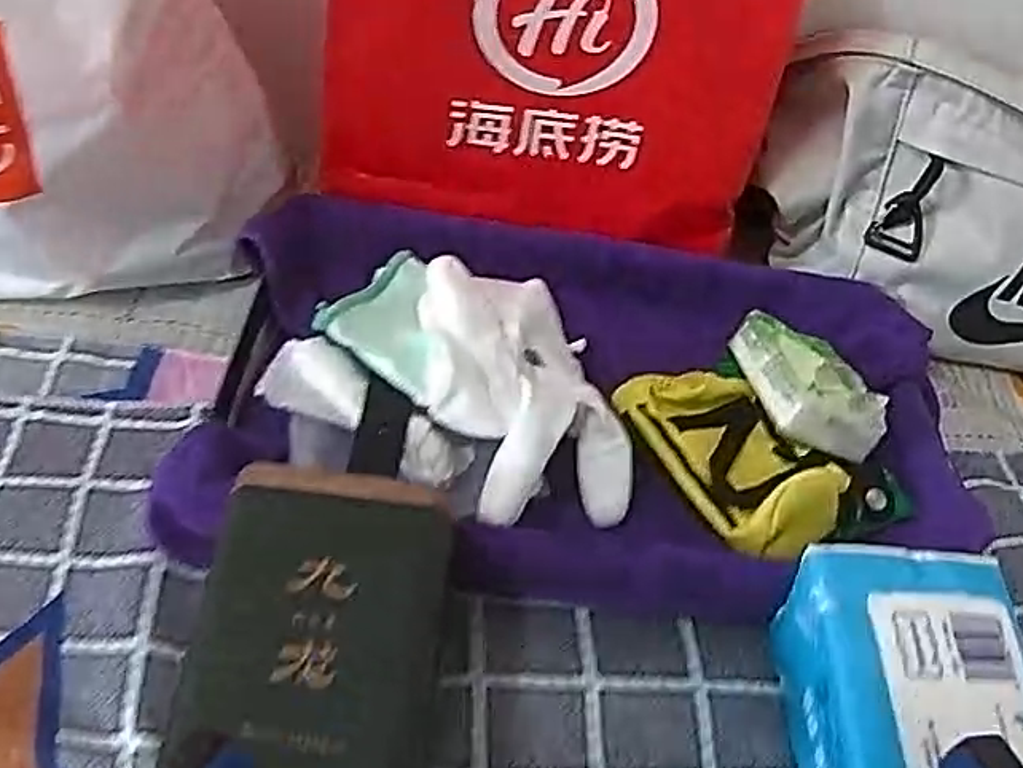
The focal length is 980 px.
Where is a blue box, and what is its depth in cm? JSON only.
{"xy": [907, 733], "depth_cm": 31.4}
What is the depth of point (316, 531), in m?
0.317
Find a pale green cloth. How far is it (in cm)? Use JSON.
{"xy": [381, 316], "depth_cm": 41.7}
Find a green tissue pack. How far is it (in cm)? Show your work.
Pixel: (803, 372)
Opposite edges: (738, 329), (871, 452)
Span in the image = sqrt((871 - 738)^2 + (452 - 329)^2) = 181 px
Real span: about 8.8 cm
Depth = focal length * real span / span in the image = 980 * 8.8 / 181 = 47.6 cm
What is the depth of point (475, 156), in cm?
48.3
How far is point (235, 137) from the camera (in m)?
0.442
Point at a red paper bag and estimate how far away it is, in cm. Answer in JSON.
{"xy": [580, 13], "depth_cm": 42.7}
